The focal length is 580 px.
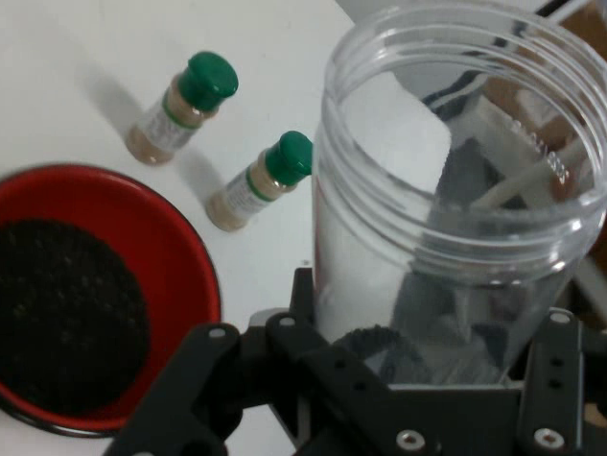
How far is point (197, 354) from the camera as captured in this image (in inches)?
5.11

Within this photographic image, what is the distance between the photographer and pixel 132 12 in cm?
50.7

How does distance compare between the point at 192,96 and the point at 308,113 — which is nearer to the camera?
the point at 192,96

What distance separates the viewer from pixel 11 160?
14.73 inches

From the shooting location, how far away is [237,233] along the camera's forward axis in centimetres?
47.7

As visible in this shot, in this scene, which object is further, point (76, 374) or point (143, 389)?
point (143, 389)

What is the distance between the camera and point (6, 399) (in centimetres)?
25.7

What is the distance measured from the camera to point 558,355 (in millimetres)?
124

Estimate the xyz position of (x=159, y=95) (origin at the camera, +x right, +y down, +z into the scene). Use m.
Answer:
(-0.120, -0.110, 0.485)

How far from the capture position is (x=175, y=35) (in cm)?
53.1

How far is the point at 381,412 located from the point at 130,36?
1.525 ft

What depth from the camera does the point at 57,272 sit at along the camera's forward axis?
0.311 metres

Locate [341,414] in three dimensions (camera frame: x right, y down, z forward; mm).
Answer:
(7, 33, 103)

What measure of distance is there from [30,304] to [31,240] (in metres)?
0.045

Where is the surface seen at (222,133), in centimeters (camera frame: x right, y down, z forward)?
(-7.2, -8.4, 51.7)

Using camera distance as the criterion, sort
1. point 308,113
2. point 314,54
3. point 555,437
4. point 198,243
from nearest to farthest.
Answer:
1. point 555,437
2. point 198,243
3. point 308,113
4. point 314,54

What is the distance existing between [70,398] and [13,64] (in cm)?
24.1

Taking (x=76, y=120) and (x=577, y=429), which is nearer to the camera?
(x=577, y=429)

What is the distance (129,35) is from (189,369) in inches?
17.06

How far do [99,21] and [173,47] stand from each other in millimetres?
67

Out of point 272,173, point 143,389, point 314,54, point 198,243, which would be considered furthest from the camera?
point 314,54

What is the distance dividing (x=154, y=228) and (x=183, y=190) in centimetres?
9.4

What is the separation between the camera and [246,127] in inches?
21.36
